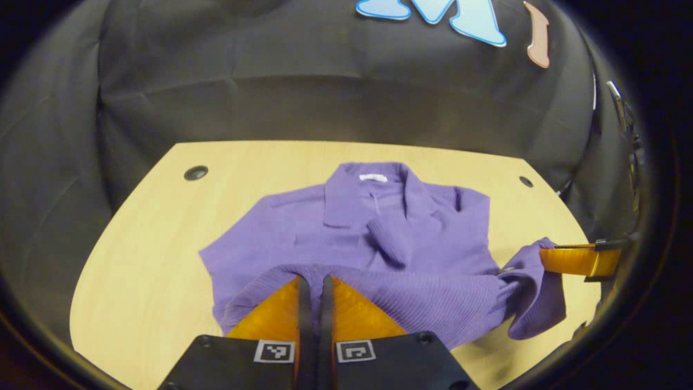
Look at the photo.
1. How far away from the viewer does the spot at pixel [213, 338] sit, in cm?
That's 5.9 cm.
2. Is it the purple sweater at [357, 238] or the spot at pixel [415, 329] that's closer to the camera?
The spot at pixel [415, 329] is closer.
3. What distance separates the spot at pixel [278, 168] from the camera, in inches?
About 17.7 in.
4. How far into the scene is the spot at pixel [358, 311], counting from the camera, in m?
0.103 m or so.
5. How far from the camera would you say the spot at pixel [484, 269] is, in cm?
The camera is 25.4 cm from the spot at pixel [484, 269].
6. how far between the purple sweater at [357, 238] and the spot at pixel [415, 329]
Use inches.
Roughly 7.0 in.
